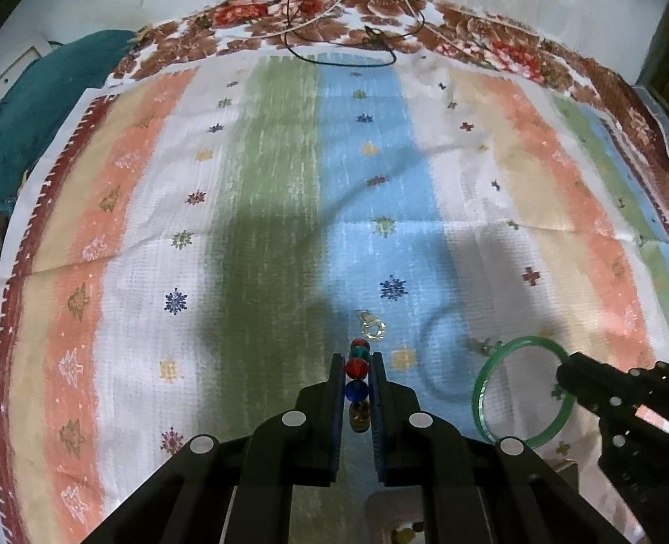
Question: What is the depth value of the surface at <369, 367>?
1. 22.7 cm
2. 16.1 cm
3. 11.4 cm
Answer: 3

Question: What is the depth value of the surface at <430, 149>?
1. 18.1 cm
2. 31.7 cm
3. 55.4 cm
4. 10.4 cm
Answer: 2

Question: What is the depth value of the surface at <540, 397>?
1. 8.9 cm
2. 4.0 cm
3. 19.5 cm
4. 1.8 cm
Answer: 3

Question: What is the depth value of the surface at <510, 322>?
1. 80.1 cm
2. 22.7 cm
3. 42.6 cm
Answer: 2

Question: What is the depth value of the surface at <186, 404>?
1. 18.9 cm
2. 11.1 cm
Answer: 1

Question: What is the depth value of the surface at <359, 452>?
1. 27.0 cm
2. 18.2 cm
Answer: 2

